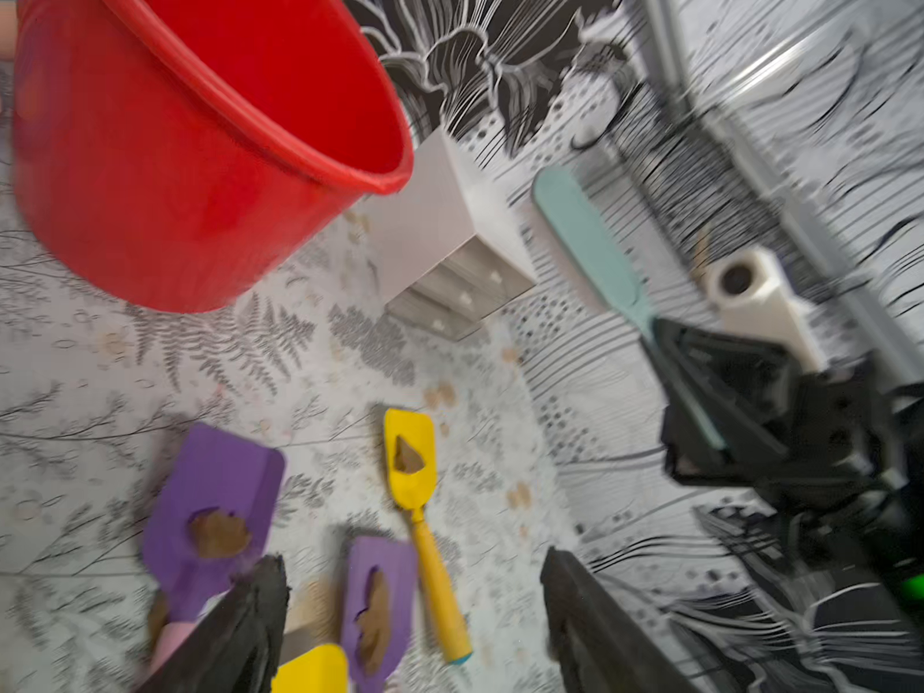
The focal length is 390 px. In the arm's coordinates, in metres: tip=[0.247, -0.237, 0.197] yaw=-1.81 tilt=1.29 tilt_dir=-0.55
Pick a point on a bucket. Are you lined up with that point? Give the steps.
Bucket: pixel (207, 123)
Where the gripper would land if it went straight down: (136, 633)
Gap right in the picture ~ -0.084 m, after correcting for the viewing angle (in raw pixels, the point is right of the landing spot)
Gap up in the picture ~ 0.146 m
Picture right, in the arm's axes = (cos(yaw), sin(yaw)) = (cos(-1.81), sin(-1.81)) = (-0.237, -0.972)
Picture up, in the arm's axes = (-sin(yaw), cos(yaw)) = (0.972, -0.237)
Move = gap right * picture right + gap up * picture up = -0.084 * (-0.237, -0.972) + 0.146 * (0.972, -0.237) = (0.162, 0.047) m
New position = tip + move = (0.247, -0.237) + (0.162, 0.047) = (0.409, -0.190) m
Distance to move = sqrt(0.162**2 + 0.047**2) = 0.169 m
Lined up (within 0.02 m)? 0.169 >= 0.02, so no
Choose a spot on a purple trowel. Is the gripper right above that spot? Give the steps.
Purple trowel: pixel (226, 474)
Where the gripper would land if it went straight down: (136, 633)
Gap right in the picture ~ 0.019 m
Gap up in the picture ~ 0.081 m
Picture right, in the arm's axes = (cos(yaw), sin(yaw)) = (cos(-1.81), sin(-1.81)) = (-0.237, -0.972)
Picture up, in the arm's axes = (-sin(yaw), cos(yaw)) = (0.972, -0.237)
Move = gap right * picture right + gap up * picture up = 0.019 * (-0.237, -0.972) + 0.081 * (0.972, -0.237) = (0.074, -0.038) m
New position = tip + move = (0.247, -0.237) + (0.074, -0.038) = (0.321, -0.275) m
Distance to move = sqrt(0.074**2 + (-0.038)**2) = 0.083 m
Lined up (within 0.02 m)? 0.083 >= 0.02, so no
